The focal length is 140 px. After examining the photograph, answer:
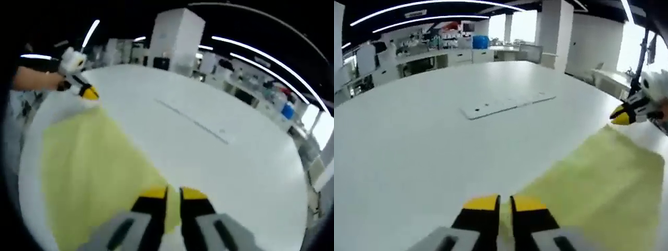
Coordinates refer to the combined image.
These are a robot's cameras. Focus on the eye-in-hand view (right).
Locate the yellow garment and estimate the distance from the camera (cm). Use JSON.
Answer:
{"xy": [605, 192], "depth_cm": 15.0}

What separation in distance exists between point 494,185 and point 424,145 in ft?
0.473

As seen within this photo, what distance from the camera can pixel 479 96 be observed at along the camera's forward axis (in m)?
0.400

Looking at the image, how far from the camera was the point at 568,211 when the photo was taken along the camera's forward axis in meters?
0.134

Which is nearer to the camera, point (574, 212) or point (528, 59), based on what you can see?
point (574, 212)

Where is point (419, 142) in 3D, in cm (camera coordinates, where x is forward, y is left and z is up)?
(22.7, 14.9, -2.9)

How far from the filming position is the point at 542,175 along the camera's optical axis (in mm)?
185

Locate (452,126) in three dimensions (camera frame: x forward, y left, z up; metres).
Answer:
(0.273, 0.096, -0.001)

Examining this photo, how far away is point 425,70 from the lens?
252.5 centimetres

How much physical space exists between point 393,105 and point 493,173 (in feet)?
1.296

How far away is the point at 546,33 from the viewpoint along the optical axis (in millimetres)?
3561

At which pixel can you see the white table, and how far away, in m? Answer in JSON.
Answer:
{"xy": [403, 152], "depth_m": 0.202}

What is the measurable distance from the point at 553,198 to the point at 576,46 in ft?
17.790

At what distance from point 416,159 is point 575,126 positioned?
33.0 centimetres

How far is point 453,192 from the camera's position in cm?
15.6

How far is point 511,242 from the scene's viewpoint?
11.0cm

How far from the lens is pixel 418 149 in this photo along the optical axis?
21.3 centimetres

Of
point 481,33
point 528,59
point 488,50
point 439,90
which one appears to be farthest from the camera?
point 481,33

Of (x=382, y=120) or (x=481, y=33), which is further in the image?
(x=481, y=33)
